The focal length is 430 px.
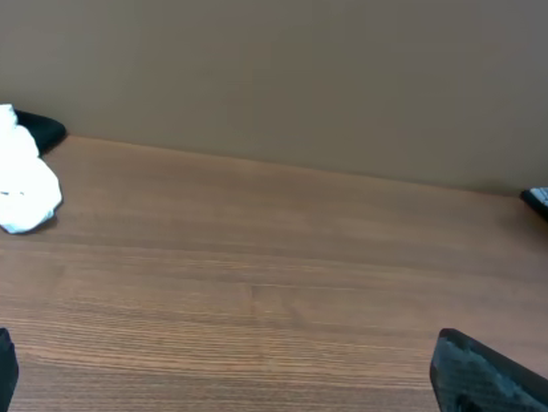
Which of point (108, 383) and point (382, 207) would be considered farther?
point (382, 207)

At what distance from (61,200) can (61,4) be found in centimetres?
23.6

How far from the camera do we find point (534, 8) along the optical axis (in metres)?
0.580

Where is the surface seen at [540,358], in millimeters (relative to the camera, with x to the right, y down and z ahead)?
(233, 134, 407)

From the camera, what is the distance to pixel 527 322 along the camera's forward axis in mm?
450

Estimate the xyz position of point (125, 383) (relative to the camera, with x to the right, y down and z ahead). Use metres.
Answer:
(-0.098, 0.116, 0.275)

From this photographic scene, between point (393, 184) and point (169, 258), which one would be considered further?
point (393, 184)

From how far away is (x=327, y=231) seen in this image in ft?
1.664

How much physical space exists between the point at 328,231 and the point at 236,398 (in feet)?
0.836

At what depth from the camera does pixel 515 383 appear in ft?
0.244

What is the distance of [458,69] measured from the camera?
612mm

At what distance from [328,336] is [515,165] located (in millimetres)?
527

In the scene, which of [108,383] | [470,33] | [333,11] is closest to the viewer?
[108,383]

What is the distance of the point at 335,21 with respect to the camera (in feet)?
1.788

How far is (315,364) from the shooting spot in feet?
1.087

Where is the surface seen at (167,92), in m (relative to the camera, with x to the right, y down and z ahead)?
(-0.141, -0.151, 0.557)

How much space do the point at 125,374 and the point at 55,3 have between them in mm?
431

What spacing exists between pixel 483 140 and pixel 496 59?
0.409ft

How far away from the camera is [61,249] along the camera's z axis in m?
0.369

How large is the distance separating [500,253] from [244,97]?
1.245 ft

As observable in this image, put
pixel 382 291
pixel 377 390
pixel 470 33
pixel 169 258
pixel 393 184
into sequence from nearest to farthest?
pixel 377 390 → pixel 169 258 → pixel 382 291 → pixel 470 33 → pixel 393 184

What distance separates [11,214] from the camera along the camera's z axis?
14.68 inches

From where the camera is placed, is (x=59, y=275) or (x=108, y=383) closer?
(x=108, y=383)
